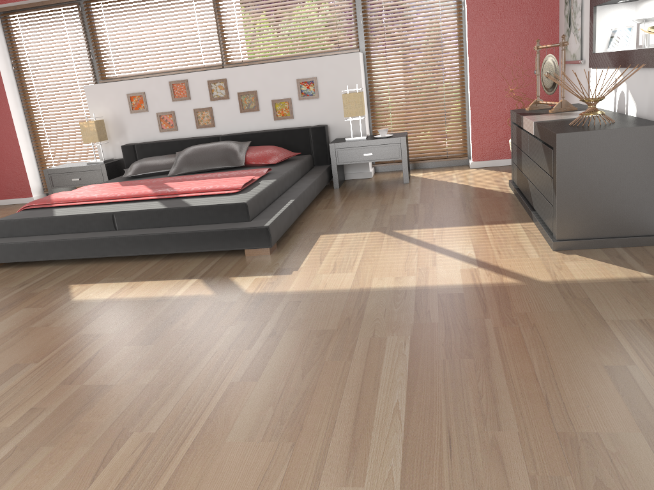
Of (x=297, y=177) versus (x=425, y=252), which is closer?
(x=425, y=252)

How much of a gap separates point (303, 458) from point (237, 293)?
1.41m

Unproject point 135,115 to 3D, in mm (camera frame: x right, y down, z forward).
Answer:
(-1992, -1354, 5898)

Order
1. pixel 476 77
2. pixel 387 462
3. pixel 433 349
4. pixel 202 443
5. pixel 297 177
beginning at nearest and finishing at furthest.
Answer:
pixel 387 462
pixel 202 443
pixel 433 349
pixel 297 177
pixel 476 77

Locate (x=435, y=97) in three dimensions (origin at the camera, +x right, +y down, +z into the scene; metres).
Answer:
(1.07, -1.46, 5.61)

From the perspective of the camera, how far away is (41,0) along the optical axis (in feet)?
19.5

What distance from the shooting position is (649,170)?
9.16 feet

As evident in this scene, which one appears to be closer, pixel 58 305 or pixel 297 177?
pixel 58 305

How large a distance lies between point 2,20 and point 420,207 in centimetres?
512

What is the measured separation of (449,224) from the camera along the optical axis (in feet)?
12.1

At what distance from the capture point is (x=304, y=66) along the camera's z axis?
17.9 feet

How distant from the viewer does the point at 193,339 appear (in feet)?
7.83

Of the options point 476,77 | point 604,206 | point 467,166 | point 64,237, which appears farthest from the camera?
point 467,166

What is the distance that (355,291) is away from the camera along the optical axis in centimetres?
272

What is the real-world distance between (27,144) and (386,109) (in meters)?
4.09

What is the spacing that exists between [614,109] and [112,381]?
3395 mm

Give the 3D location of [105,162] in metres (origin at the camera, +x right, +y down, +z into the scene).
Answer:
(-2.27, -0.85, 5.80)

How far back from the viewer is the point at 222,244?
3467mm

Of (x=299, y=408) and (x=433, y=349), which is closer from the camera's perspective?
(x=299, y=408)

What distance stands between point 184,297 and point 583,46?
3530 millimetres

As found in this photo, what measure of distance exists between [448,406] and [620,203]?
1742 millimetres

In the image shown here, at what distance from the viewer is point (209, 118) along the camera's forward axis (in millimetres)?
5773

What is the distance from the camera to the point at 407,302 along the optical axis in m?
2.52
